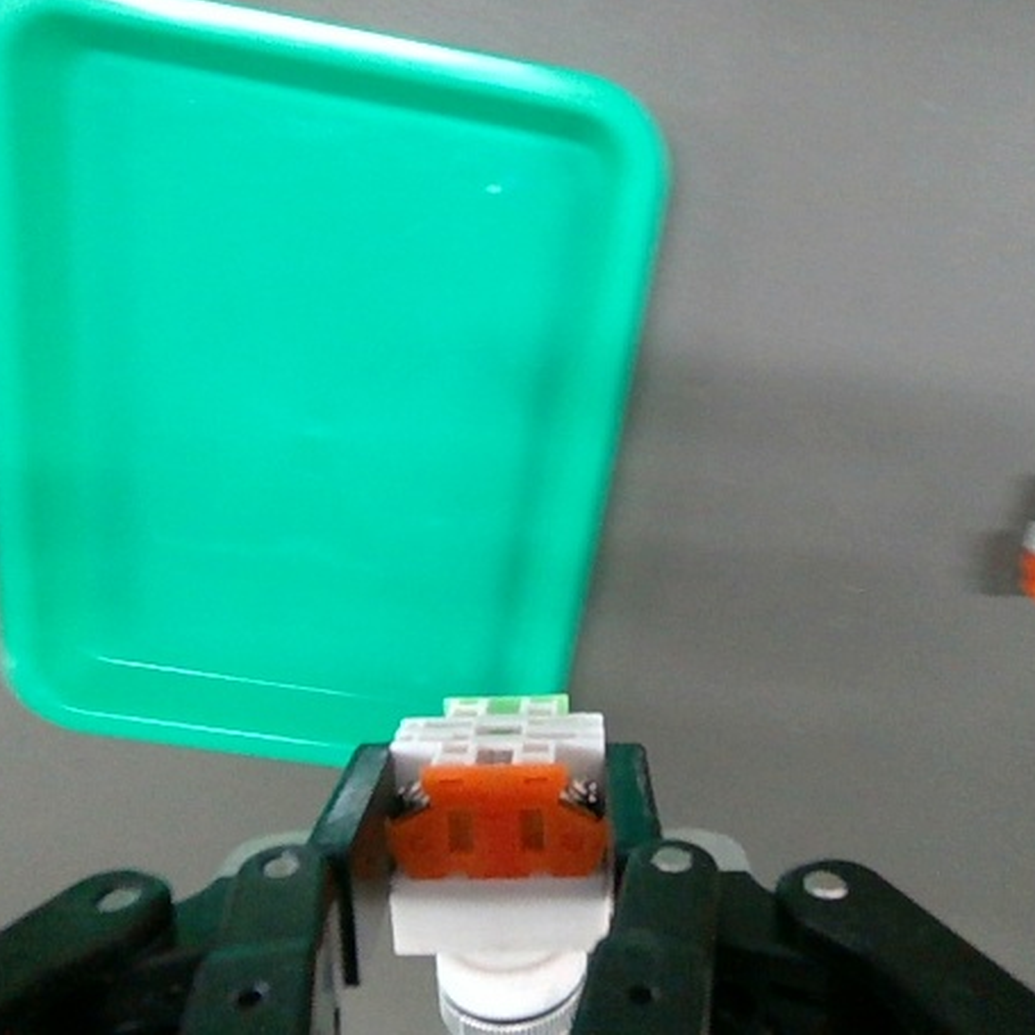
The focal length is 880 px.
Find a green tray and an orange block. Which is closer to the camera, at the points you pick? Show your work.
Green tray: at (301, 374), depth ≈ 39.2 cm
Orange block: at (501, 833), depth ≈ 14.1 cm
Comparison: 14.1 < 39.2
Answer: orange block
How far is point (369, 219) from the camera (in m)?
0.369
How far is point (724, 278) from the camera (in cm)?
38.3
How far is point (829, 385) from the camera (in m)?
0.402
